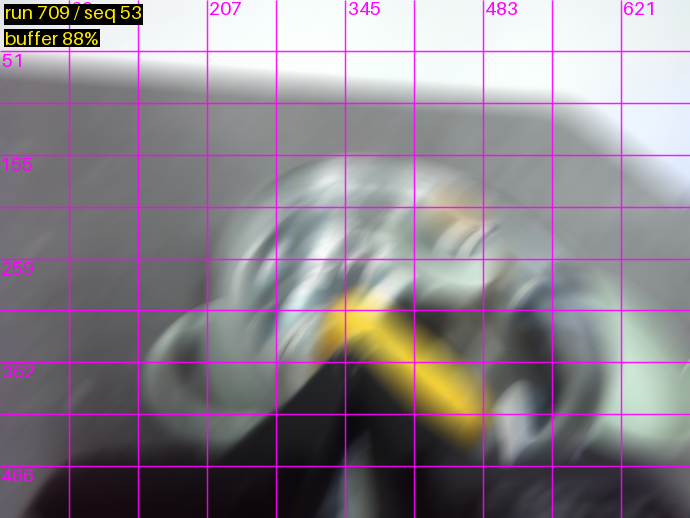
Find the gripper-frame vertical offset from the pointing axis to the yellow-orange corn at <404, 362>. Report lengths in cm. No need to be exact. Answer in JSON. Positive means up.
{"up_cm": -10}
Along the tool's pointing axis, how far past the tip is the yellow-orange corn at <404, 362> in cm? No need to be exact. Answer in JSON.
{"answer_cm": 16}
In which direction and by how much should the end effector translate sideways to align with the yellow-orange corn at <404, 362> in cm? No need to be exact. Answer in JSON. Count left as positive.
{"left_cm": -3}
